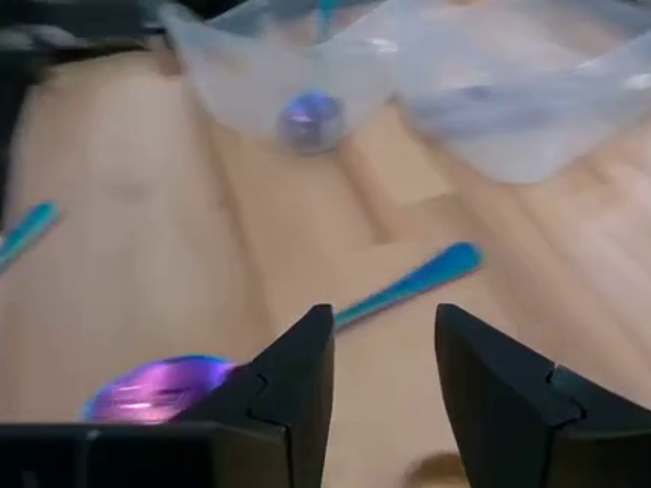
Distance from camera to the spot at pixel (x=51, y=69): does it exceed 40 in? True or false?
Answer:
false
Report the depth value at the spot at pixel (x=570, y=397). Give it in inches. Use a full sentence.
Answer:
Looking through the camera, the spot at pixel (x=570, y=397) is about 2.6 in away.
Need depth of the spot at pixel (x=487, y=11) from the camera. Give it in inches. Use a full sentence.
Answer:
In camera coordinates, the spot at pixel (x=487, y=11) has a depth of 17.4 in.
whats closer to the camera the spot at pixel (x=298, y=260) or the spot at pixel (x=529, y=47)
Use a full sentence.
Answer:
Looking at the spot at pixel (x=298, y=260) and the spot at pixel (x=529, y=47), the camera sits closer to the spot at pixel (x=298, y=260).
Estimate depth: the spot at pixel (x=535, y=310). Give it in inches. Use a full sentence.
Answer:
The spot at pixel (x=535, y=310) sits 9.8 in from the camera.
Say the depth of the spot at pixel (x=328, y=301). Give it in inches. Use a full sentence.
Answer:
The spot at pixel (x=328, y=301) has a depth from the camera of 10.5 in.
What distance separates the spot at pixel (x=487, y=11) from the spot at pixel (x=535, y=310) (inches)? Use a full sentence.
Answer:
The straight-line distance between the spot at pixel (x=487, y=11) and the spot at pixel (x=535, y=310) is 12.5 in.
